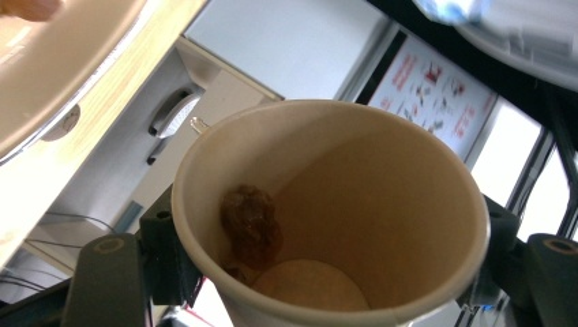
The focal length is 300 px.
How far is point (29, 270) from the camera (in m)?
1.41
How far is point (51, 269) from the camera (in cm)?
142.7
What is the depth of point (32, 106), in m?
0.12
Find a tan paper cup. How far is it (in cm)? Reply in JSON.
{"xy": [372, 188], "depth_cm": 11.5}
